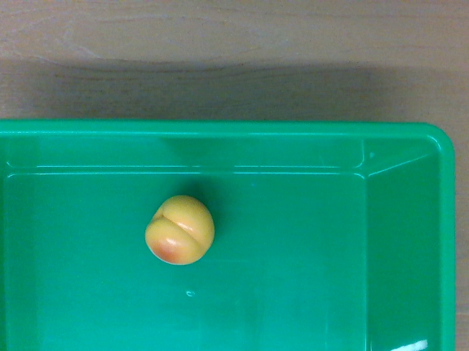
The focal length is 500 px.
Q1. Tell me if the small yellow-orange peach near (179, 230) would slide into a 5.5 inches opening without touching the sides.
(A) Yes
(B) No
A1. A

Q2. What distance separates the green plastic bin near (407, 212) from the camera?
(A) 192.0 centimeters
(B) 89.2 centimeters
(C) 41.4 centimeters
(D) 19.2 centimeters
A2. C

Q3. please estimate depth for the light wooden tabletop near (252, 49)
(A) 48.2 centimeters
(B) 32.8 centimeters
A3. A

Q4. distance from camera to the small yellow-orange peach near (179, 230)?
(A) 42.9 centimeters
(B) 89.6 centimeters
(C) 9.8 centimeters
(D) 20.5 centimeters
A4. A

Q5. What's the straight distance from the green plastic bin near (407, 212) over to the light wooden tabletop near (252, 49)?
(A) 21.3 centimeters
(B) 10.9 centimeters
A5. A

